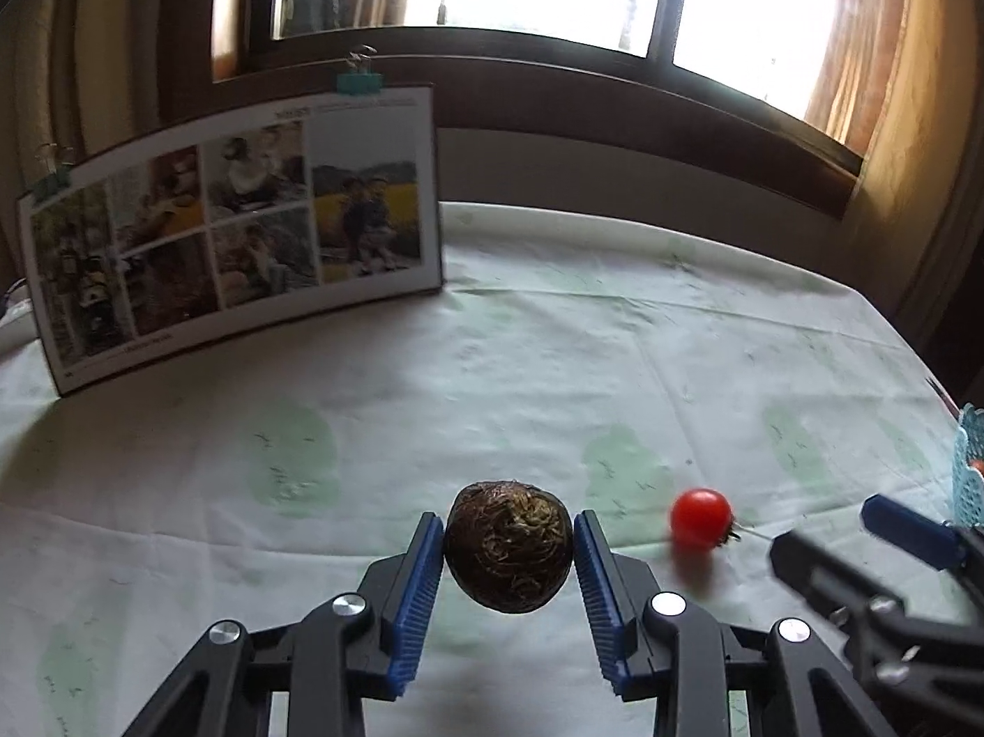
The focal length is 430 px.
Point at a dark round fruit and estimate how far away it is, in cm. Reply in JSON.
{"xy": [510, 540], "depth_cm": 11.2}
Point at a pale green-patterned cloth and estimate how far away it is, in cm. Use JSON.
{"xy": [615, 367], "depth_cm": 24.3}
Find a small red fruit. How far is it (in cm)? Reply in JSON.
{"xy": [700, 512], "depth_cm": 15.7}
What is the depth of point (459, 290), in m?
0.28
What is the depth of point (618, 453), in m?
0.20
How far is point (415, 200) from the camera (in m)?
0.24
